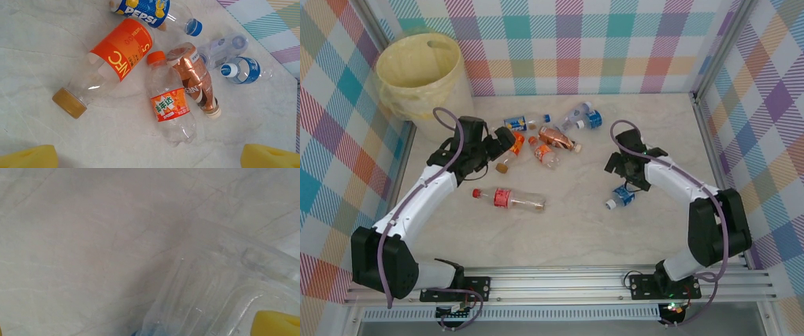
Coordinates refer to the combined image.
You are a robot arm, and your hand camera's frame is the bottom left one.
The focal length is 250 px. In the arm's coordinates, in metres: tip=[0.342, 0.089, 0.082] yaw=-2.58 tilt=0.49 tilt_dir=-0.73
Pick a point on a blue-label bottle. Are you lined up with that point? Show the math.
Blue-label bottle: at (220, 313)
Spot straight below the gripper: (141, 285)
Error right in the image ≈ 0.050 m
Error up in the image ≈ -0.017 m
Image right, in the arm's axes = (cos(yaw), sin(yaw)) = (cos(-2.58), sin(-2.58)) = (-0.846, -0.533)
Image up, in the arm's axes = (-sin(yaw), cos(yaw)) = (0.533, -0.846)
Move = error right · image right + error up · image up = 0.050 · (-0.846, -0.533) + (-0.017) · (0.533, -0.846) = (-0.051, -0.012) m
New position = tip + move = (0.342, 0.089) + (-0.051, -0.012) = (0.291, 0.077) m
Distance to move = √((-0.051)² + (-0.012)²) = 0.052 m
Lined up (within 0.02 m)? 0.052 ≥ 0.02, so no
